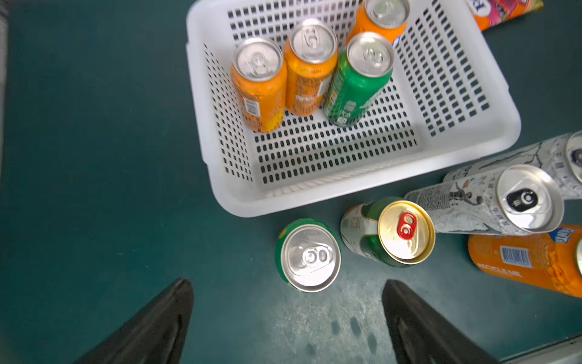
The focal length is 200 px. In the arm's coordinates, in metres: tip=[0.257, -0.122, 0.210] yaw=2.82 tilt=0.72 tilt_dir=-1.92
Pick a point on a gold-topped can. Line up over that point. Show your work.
Gold-topped can: at (406, 232)
Spot straight below the gripper: (286, 262)
Offset right in the image ≈ 0.112 m
Offset up in the image ≈ 0.024 m
Image right, in the arm's axes = (cos(yaw), sin(yaw)) = (cos(2.82), sin(2.82)) = (-0.949, 0.316)
Image up, in the arm's axes = (-sin(yaw), cos(yaw)) = (-0.316, -0.949)
Move = offset right * image right + offset up * image up = 0.112 * (-0.949, 0.316) + 0.024 * (-0.316, -0.949) = (-0.114, 0.013) m
New position = tip + move = (0.257, -0.122) + (-0.114, 0.013) = (0.143, -0.109) m
Distance to move = sqrt((-0.114)^2 + 0.013^2) = 0.115 m
Already lined up (within 0.02 m)? 0.115 >= 0.02, so no
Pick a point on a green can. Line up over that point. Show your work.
Green can: at (310, 256)
Spot straight below the gripper: (286, 262)
Offset right in the image ≈ 0.022 m
Offset up in the image ≈ 0.004 m
Image right, in the arm's axes = (cos(yaw), sin(yaw)) = (cos(2.82), sin(2.82)) = (-0.949, 0.316)
Image up, in the arm's axes = (-sin(yaw), cos(yaw)) = (-0.316, -0.949)
Move = offset right * image right + offset up * image up = 0.022 * (-0.949, 0.316) + 0.004 * (-0.316, -0.949) = (-0.022, 0.003) m
New position = tip + move = (0.257, -0.122) + (-0.022, 0.003) = (0.235, -0.119) m
Distance to move = sqrt((-0.022)^2 + 0.003^2) = 0.022 m
Already lined up (within 0.02 m)? 0.022 >= 0.02, so no
